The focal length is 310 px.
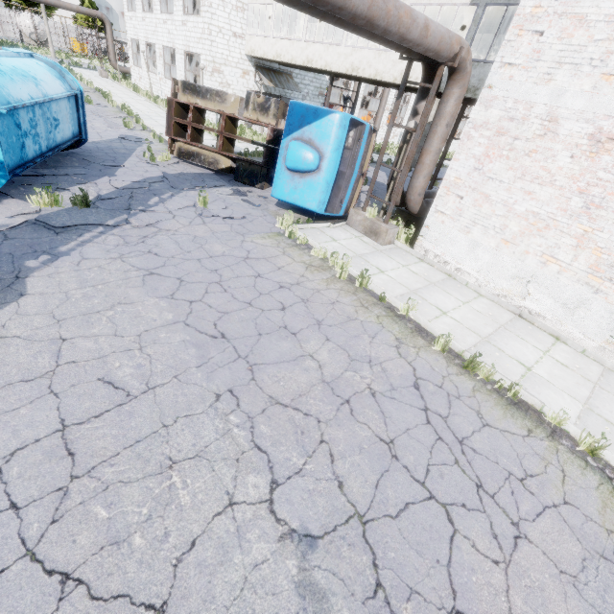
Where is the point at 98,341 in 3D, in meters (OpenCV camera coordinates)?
(-3.19, 0.52, 4.69)

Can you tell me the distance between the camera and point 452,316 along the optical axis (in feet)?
24.1

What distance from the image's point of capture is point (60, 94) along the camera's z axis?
30.6ft

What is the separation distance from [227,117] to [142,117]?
1168cm

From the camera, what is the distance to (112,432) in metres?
3.65

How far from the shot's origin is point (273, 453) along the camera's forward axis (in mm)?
3832

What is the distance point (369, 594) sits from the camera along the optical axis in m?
2.92

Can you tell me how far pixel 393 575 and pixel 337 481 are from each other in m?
1.00

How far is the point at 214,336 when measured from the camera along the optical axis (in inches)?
207

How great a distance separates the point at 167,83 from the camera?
2536cm

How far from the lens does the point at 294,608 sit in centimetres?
274

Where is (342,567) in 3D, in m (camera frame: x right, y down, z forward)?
(0.35, 2.58, 3.04)

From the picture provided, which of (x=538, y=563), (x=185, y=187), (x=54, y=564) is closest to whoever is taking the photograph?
(x=54, y=564)

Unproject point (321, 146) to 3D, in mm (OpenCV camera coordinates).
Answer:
(432, -4670, 8922)

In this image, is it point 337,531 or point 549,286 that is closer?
point 337,531

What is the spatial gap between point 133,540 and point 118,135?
17.4m

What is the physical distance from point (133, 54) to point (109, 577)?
1639 inches

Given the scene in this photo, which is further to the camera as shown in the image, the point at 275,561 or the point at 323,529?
the point at 323,529

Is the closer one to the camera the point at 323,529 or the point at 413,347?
the point at 323,529

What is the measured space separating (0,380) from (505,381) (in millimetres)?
7631

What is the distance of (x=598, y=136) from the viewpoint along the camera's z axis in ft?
20.5

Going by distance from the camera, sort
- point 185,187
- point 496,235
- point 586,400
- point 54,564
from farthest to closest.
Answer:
point 185,187
point 496,235
point 586,400
point 54,564

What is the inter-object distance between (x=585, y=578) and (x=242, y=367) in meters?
4.80
